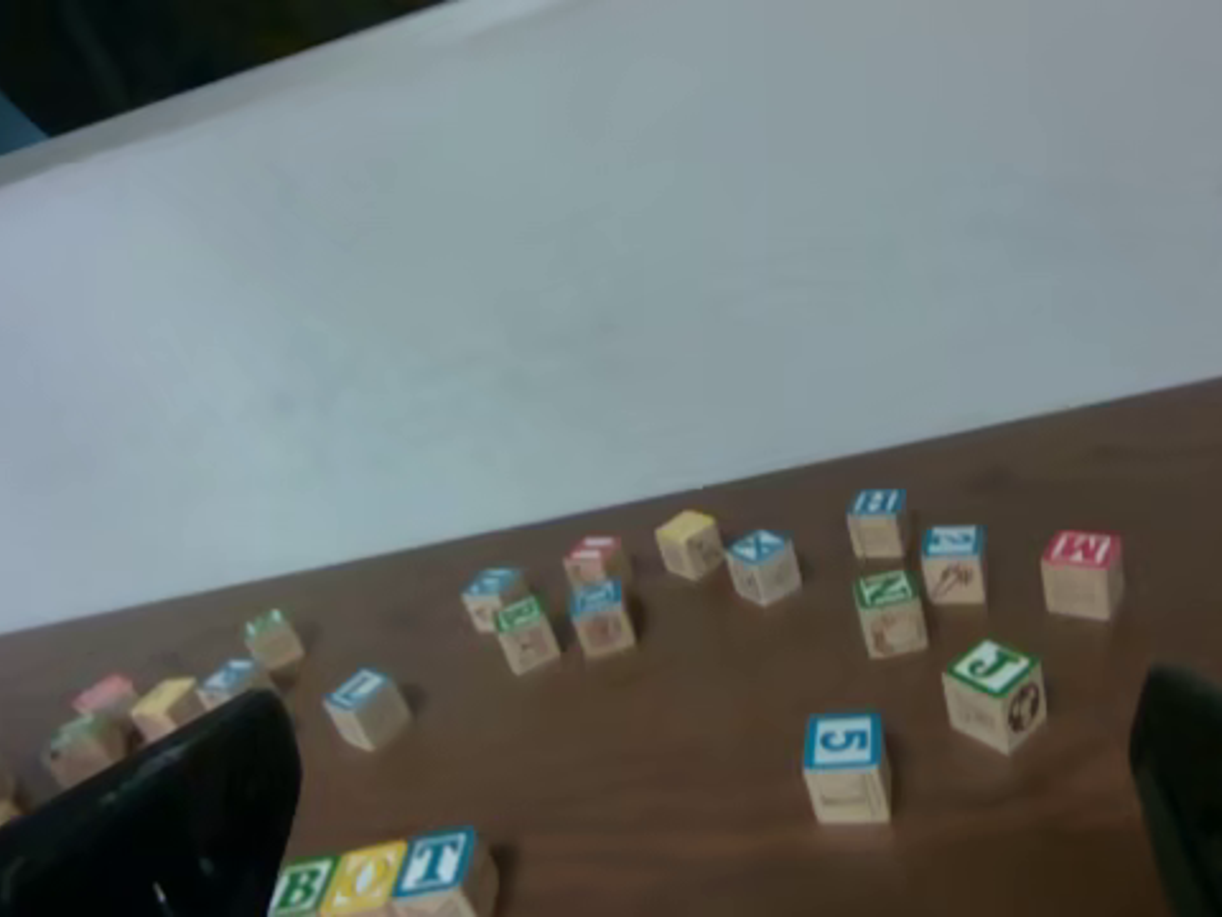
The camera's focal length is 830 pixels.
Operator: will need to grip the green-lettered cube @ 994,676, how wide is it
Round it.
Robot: 5 cm.
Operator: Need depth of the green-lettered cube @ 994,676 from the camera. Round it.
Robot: 34 cm.
